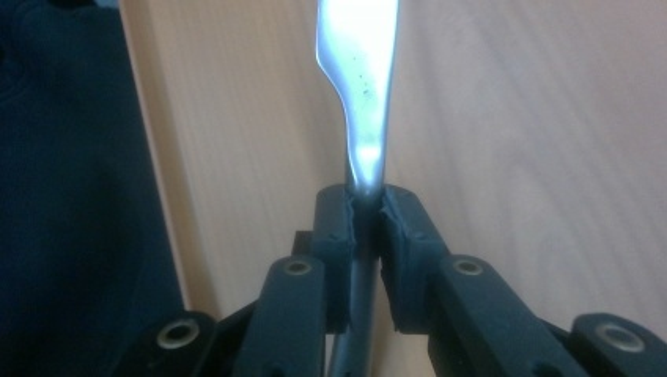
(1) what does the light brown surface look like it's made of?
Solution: it looks like wood or a wood-look laminate.
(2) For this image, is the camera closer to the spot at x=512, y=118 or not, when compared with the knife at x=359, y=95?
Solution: No
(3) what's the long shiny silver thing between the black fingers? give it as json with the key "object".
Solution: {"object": "knife"}
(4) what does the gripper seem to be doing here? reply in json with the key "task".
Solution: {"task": "gripping or picking up a table knife"}
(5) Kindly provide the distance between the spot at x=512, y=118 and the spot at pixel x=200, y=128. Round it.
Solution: Approx. 14 cm
